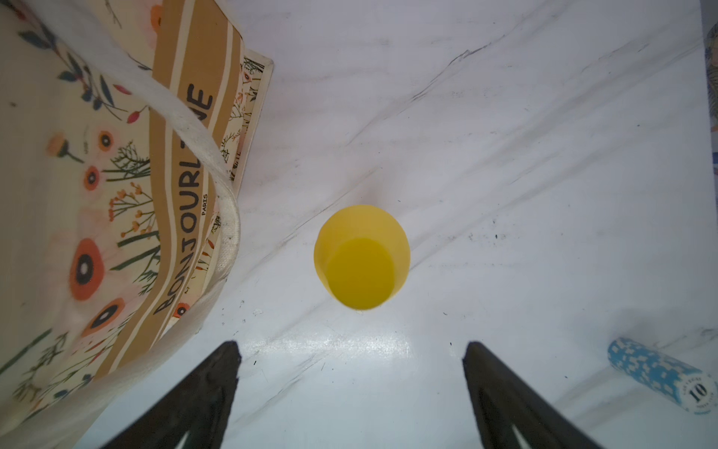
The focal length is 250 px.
Q1. Given point [124, 147] and point [220, 109], return the one closer to the camera.
A1. Should be point [124, 147].

Q2. how far apart point [490, 227] and point [220, 109]
Answer in m. Roughly is fine.
A2. It's about 0.34 m.

Q3. Identify the one closer to the camera: point [490, 227] or point [180, 228].
A3. Point [180, 228], it seems.

Q4. i need the depth for point [444, 54]
Answer in m. Roughly is fine.
A4. About 0.33 m from the camera.

Q5. Who's closer to the camera, point [115, 131] or point [638, 290]?
A5. That's point [115, 131].

Q6. In three-dimensional space, how far apart are point [124, 147] and point [180, 228]? Answer in m. Roughly is fine.
A6. Roughly 0.08 m in a straight line.

